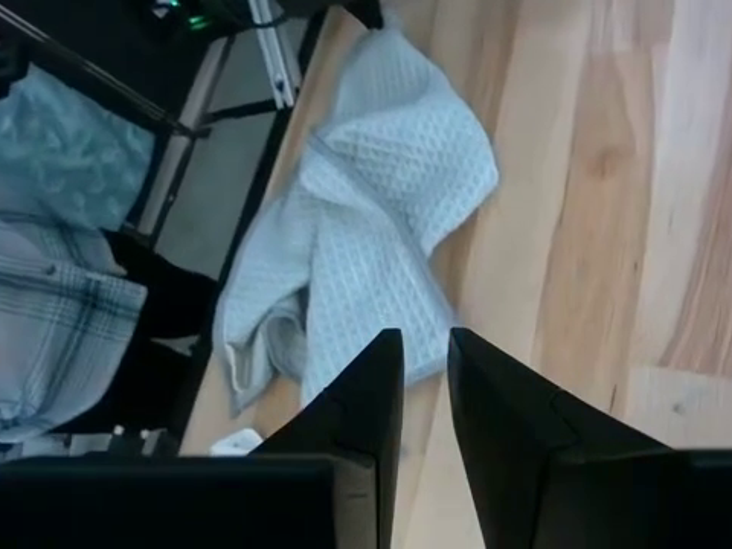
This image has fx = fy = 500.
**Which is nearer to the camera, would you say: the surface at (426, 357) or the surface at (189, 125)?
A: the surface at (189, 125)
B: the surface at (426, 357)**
B: the surface at (426, 357)

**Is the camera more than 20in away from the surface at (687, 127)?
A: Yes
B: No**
B: No

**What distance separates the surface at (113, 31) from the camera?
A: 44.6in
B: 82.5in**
B: 82.5in

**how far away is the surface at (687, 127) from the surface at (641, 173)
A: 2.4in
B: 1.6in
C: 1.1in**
C: 1.1in

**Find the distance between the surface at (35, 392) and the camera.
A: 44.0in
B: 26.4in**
B: 26.4in

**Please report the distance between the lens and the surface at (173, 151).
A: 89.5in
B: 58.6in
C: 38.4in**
A: 89.5in

